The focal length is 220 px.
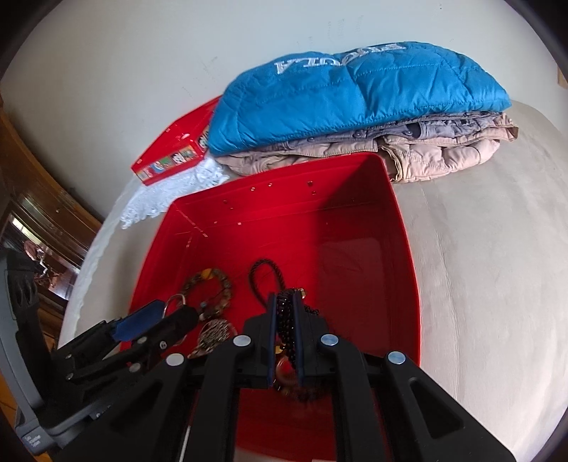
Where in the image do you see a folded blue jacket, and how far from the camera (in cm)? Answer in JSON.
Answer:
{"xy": [348, 89], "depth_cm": 21.2}

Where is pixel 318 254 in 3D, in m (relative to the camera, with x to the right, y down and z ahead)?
(0.034, 0.013, 0.214)

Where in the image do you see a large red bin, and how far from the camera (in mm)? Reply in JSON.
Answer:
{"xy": [401, 249], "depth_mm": 129}

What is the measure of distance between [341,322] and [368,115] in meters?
0.227

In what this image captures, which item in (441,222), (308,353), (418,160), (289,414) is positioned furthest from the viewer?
(418,160)

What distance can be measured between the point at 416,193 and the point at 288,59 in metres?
0.316

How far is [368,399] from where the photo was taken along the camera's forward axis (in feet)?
0.149

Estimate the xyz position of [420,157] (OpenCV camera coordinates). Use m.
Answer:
(0.154, -0.096, 0.199)

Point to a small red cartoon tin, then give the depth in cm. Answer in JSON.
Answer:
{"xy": [170, 156], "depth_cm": 38.2}

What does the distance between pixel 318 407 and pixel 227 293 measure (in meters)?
0.144

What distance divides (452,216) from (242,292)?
0.235m

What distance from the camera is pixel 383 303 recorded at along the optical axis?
16.3 centimetres

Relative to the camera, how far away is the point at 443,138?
0.645 ft

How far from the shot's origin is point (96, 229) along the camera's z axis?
1069 mm

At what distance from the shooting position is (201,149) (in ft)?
1.233

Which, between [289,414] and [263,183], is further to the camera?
[263,183]

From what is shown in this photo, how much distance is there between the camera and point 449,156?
0.188m

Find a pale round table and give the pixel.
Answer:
(479, 267)

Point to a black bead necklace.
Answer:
(286, 320)

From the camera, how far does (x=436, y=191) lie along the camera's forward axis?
0.196 m

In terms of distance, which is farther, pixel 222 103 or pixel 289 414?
pixel 222 103

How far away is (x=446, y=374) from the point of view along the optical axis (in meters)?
0.110
